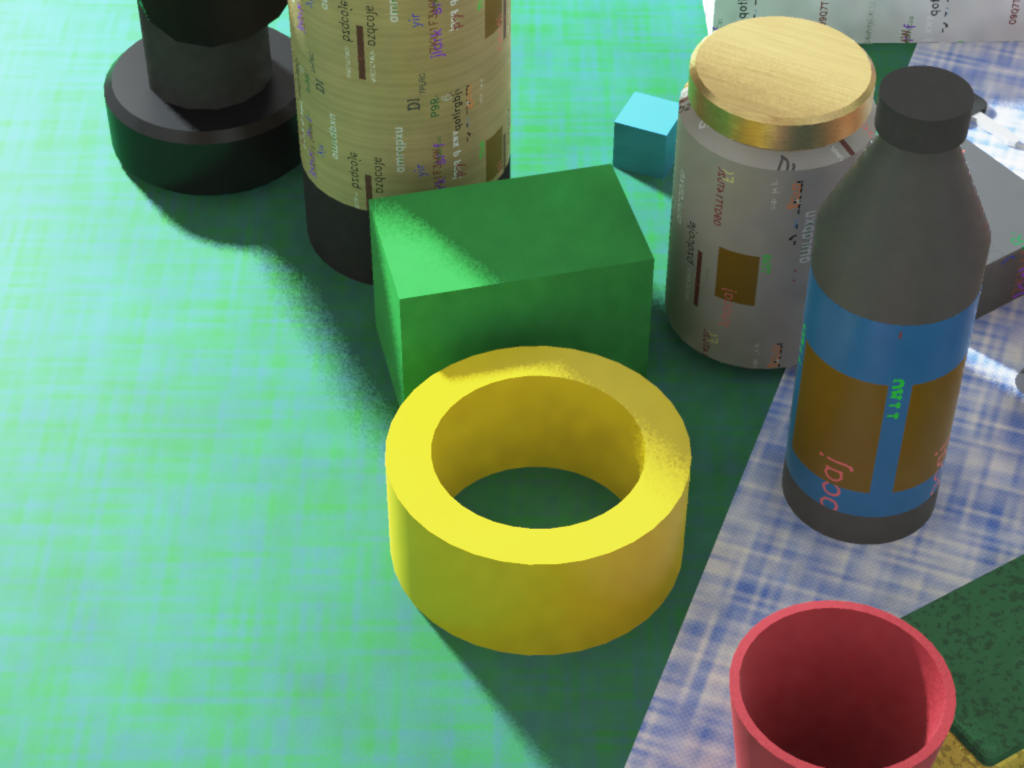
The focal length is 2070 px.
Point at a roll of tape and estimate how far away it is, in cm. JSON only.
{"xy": [537, 568], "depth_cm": 69.1}
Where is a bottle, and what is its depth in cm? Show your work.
Position in the image: (888, 318)
Edges: (807, 287), (973, 321)
Span in the image = √((973 − 807)² + (321 − 287)²) = 169 px
Real span ≈ 5.7 cm
Distance = focal length × real span / span in the image = 2070 × 5.7 / 169 = 69.8 cm
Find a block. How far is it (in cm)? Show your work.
Position in the image: (646, 136)
Edges: (636, 172), (656, 97)
Span in the image = √((656 − 636)² + (172 − 97)²) = 78 px
Real span ≈ 3.5 cm
Distance = focal length × real span / span in the image = 2070 × 3.5 / 78 = 92.9 cm
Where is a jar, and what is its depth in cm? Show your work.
Position in the image: (759, 180)
Edges: (710, 357), (804, 19)
Span in the image = √((804 − 710)² + (357 − 19)²) = 351 px
Real span ≈ 13.7 cm
Distance = focal length × real span / span in the image = 2070 × 13.7 / 351 = 80.8 cm
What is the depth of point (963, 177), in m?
0.67
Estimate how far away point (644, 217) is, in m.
0.90
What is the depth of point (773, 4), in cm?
97.6
